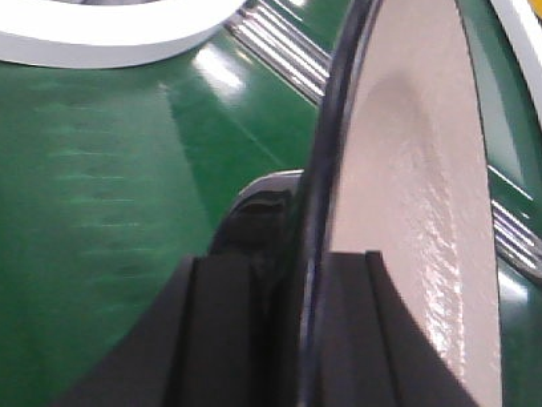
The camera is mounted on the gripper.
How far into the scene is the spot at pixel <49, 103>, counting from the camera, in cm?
48.6 centimeters from the camera.
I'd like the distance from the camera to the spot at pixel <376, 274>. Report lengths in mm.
105 millimeters or so.
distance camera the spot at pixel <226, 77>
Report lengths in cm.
About 61.7 centimeters.
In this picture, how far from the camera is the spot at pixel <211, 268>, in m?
Approximately 0.108 meters.
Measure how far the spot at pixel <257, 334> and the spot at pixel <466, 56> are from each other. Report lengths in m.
Looks like 0.160 meters.
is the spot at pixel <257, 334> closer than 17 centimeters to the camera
Yes.
